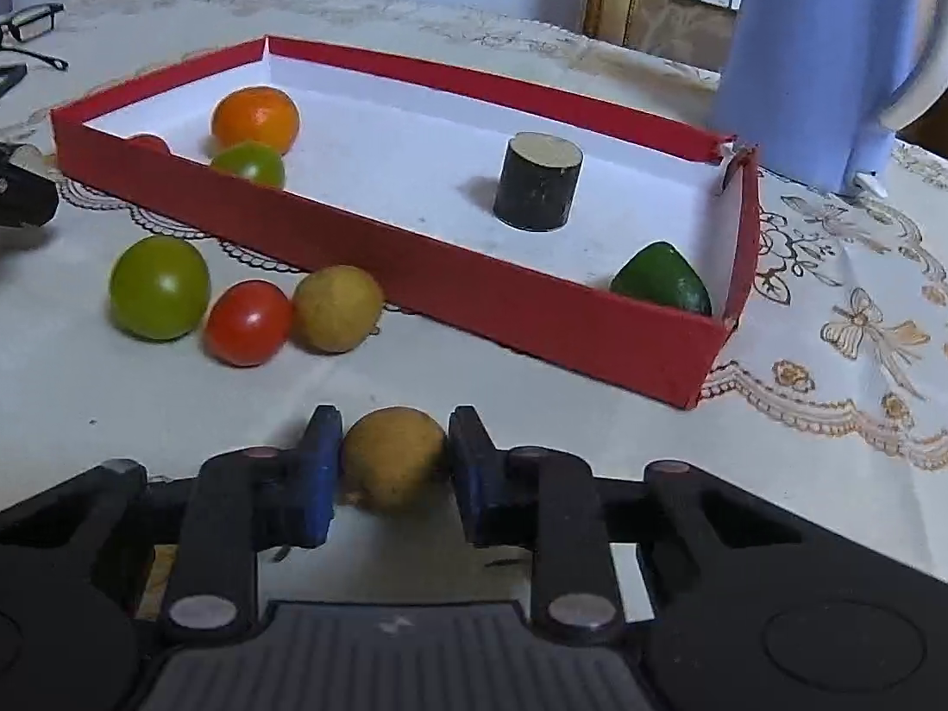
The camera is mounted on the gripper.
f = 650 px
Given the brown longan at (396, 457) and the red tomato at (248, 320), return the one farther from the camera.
I'd go with the red tomato.

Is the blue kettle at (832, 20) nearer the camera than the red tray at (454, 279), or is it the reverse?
The red tray is in front.

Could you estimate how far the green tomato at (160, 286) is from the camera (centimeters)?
19.3 cm or so.

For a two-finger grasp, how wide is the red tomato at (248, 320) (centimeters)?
About 2.4 cm across.

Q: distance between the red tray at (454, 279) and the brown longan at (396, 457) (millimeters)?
approx 89 mm

